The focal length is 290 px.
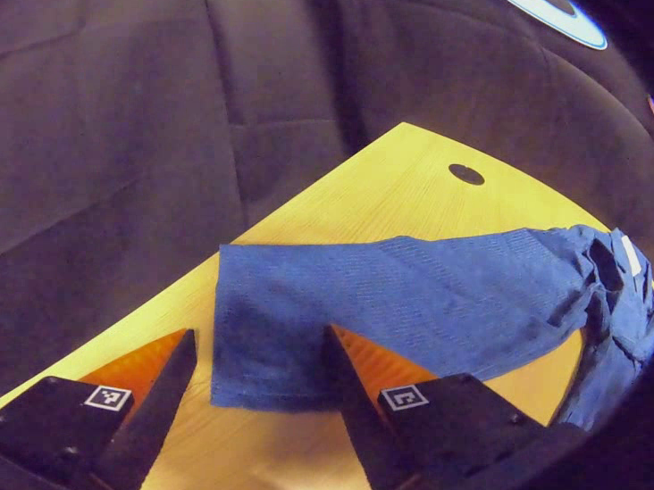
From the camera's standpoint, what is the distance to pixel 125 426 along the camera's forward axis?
5.0cm

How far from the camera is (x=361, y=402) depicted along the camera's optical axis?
0.293ft

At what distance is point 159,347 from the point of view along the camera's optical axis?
11.0 centimetres

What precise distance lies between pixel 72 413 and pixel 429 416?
10.5 centimetres

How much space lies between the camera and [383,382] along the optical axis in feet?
0.315

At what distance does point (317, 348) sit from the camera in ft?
0.521

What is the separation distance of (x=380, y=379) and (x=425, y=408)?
2.9 centimetres

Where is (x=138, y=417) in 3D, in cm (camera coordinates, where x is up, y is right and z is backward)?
(-6.2, -5.2, -5.8)

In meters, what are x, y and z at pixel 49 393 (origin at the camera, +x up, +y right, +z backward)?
(-0.058, -0.083, -0.046)

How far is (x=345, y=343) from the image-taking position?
0.435 ft

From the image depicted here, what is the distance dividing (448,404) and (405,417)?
16mm

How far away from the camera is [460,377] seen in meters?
0.088

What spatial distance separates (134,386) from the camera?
0.240ft

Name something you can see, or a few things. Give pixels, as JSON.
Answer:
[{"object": "sleeve", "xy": [364, 310]}]
